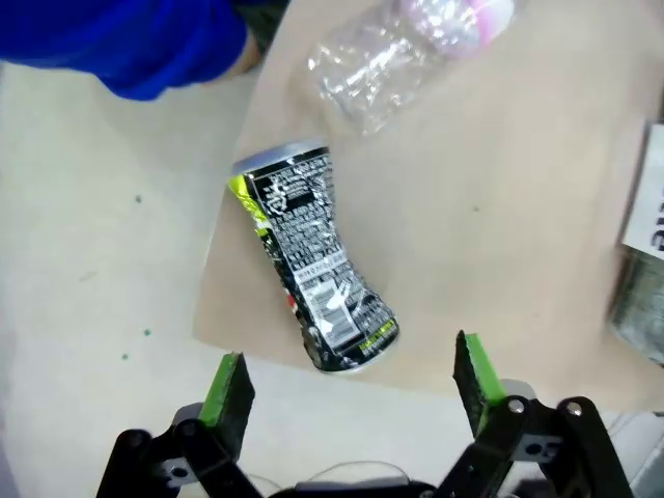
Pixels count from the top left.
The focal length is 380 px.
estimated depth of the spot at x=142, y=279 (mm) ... 1069
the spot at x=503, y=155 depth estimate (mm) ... 215
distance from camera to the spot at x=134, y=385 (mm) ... 1155
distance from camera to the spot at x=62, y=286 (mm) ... 1037
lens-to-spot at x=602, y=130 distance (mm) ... 220
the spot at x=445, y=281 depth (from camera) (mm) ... 230
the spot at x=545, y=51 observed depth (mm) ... 201
